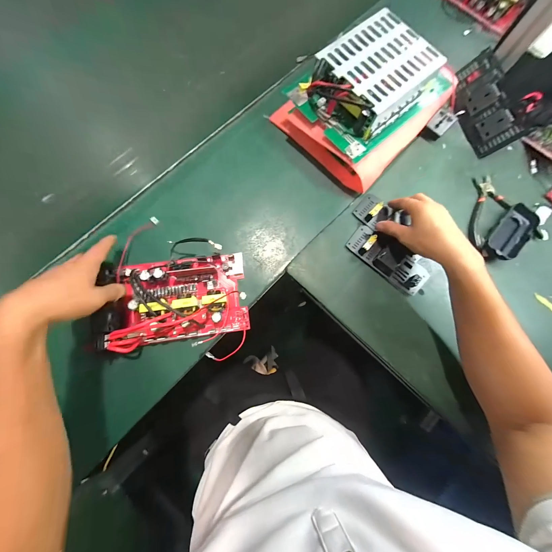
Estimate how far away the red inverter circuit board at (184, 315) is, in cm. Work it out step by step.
Edge pixels: (93, 328), (247, 306)
Actual span ≈ 24.1 cm
Span in the image = √((247 - 93)² + (328 - 306)²) = 156 px
Focal length ≈ 240 px
Depth = focal length × actual span / span in the image = 240 × 24.1 / 156 = 37.1 cm
